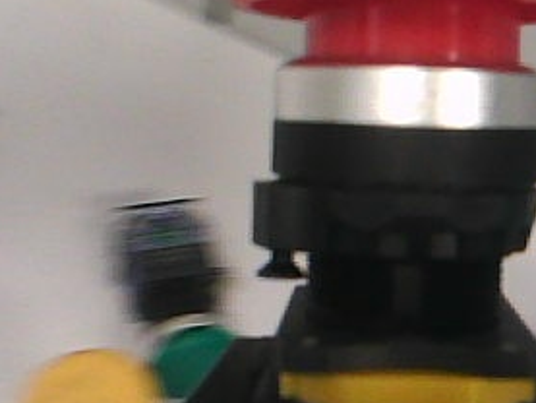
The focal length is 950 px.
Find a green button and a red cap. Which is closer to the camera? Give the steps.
Green button: pixel (182, 361), depth ≈ 36.1 cm
Red cap: pixel (424, 2), depth ≈ 9.3 cm
Compare the depths: 9.3 < 36.1
Answer: red cap
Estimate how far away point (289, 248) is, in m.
0.096
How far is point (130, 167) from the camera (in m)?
0.443
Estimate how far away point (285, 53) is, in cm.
51.8
